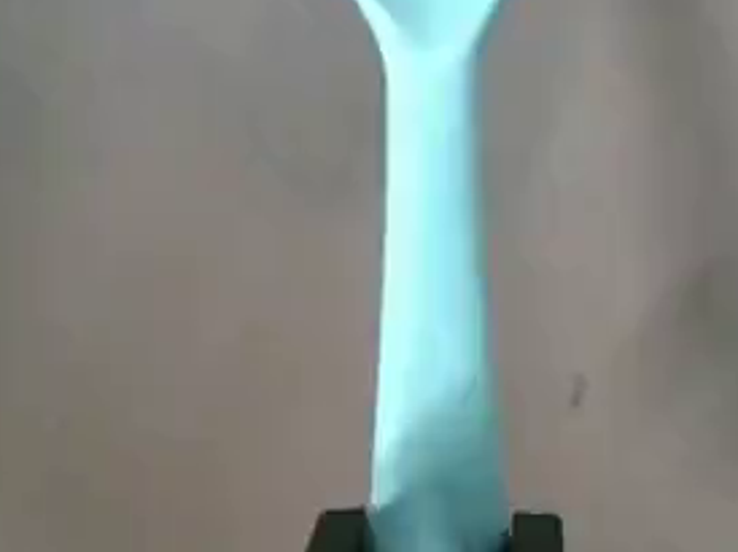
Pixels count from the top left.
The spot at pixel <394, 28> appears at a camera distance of 13.2 centimetres.
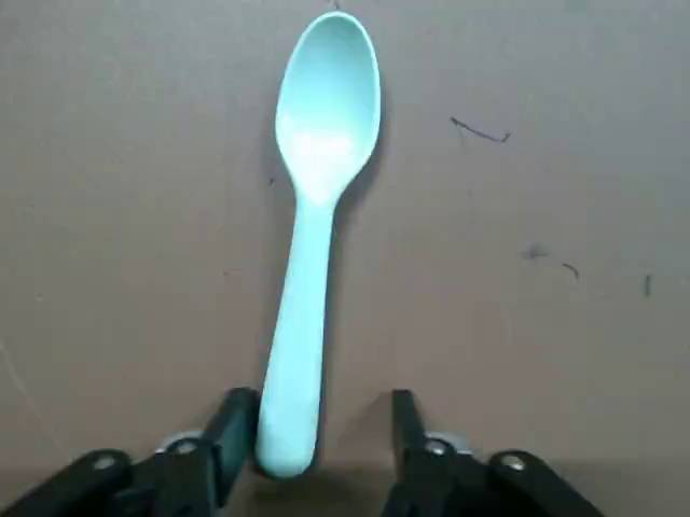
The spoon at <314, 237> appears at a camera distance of 13.3 centimetres.
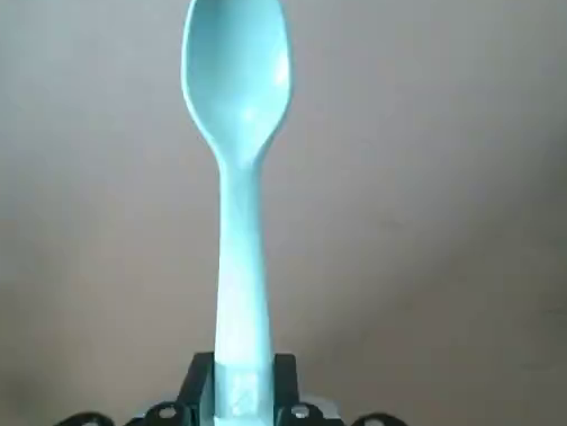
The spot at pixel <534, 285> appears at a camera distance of 33.3 centimetres.
